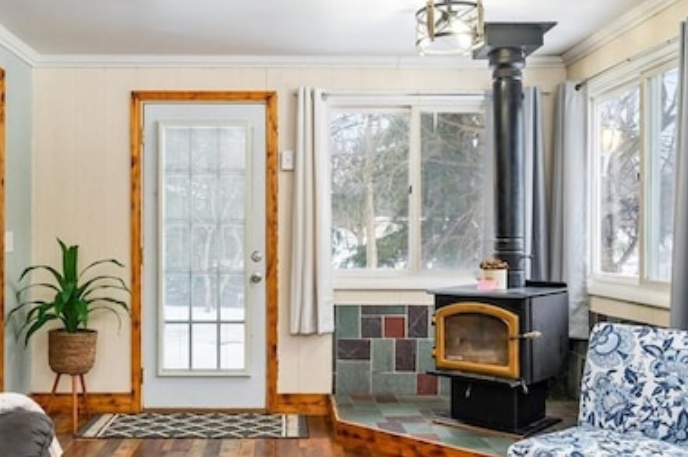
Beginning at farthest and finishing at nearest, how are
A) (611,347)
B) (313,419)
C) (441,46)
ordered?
(313,419), (441,46), (611,347)

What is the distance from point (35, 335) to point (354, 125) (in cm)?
256

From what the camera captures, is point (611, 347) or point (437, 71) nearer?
point (611, 347)

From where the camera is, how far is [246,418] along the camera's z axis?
188 inches

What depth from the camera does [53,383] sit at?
4806mm

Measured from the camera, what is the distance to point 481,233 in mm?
5071

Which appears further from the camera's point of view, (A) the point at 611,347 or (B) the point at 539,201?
(B) the point at 539,201

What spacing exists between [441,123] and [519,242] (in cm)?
130

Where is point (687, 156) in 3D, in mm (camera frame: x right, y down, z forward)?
(1476, -305, 3454)

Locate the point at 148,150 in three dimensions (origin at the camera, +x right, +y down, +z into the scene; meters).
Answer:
(-1.30, -0.52, 4.96)

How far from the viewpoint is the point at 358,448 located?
4144mm

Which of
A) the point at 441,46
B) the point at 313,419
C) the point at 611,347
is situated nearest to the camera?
the point at 611,347

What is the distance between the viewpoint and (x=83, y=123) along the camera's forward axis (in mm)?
4931

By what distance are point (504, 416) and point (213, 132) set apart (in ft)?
8.43

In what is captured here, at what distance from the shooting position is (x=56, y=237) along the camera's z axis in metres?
4.87

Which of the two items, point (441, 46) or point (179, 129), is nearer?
point (441, 46)

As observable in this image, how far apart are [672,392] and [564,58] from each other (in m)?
2.94

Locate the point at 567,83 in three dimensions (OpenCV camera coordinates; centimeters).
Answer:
(138, -89, 494)

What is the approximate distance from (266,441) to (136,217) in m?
1.73

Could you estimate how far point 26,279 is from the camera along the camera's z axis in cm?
471

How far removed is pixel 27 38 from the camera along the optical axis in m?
4.52

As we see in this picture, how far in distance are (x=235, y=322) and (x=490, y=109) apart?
7.09 ft

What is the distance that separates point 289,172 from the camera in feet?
16.4
